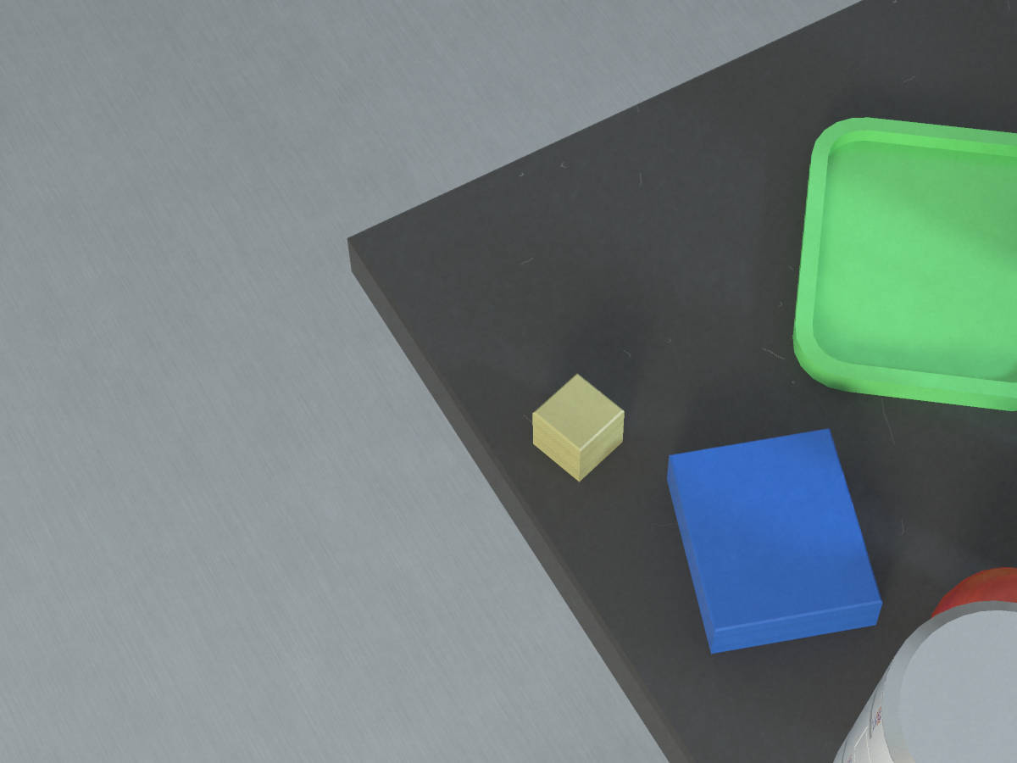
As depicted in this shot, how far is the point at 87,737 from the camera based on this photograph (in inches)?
70.64

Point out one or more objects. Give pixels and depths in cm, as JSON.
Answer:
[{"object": "block", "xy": [578, 427], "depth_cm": 88.3}]

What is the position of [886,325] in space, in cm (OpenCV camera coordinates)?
(16.3, -2.4, 93.5)

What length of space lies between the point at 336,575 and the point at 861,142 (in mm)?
974

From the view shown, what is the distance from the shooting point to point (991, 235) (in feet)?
3.148

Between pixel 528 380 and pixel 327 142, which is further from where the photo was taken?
pixel 327 142

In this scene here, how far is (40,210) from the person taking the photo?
6.825ft

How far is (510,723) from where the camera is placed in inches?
70.67

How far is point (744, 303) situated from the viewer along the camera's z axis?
94.6 centimetres

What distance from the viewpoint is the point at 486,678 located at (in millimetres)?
1816

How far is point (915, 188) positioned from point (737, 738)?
0.278 m

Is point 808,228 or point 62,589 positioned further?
point 62,589

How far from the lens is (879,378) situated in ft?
2.992

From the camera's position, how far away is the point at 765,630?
33.38 inches

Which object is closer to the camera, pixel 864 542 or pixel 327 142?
pixel 864 542

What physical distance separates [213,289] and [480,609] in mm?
417

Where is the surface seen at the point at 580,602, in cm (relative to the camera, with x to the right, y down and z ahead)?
(2.9, 8.9, 87.9)

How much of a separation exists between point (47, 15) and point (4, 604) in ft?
2.178
